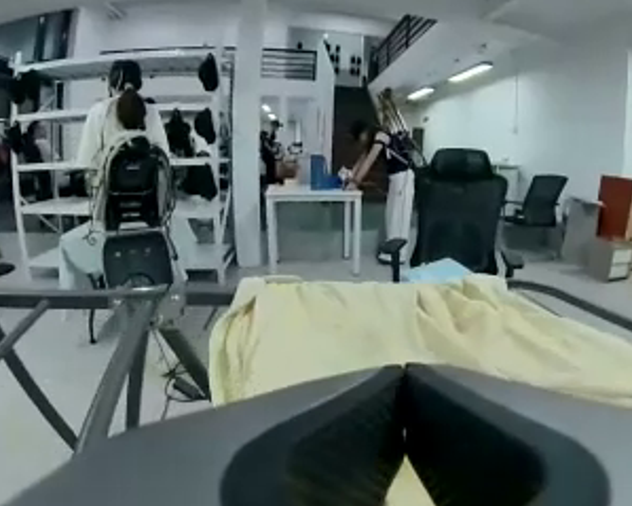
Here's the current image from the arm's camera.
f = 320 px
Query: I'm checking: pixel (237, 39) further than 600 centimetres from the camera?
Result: no
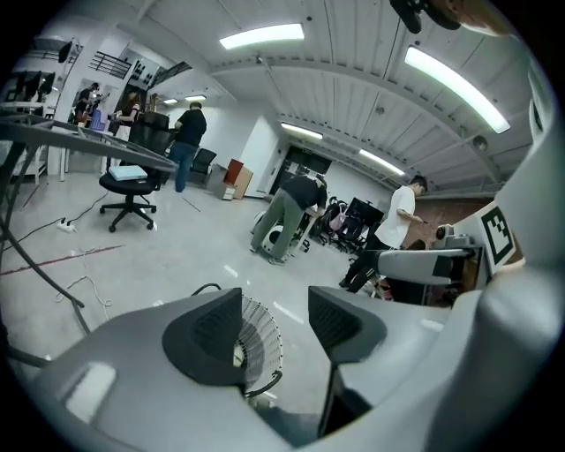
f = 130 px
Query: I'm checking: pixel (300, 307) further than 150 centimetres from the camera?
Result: no
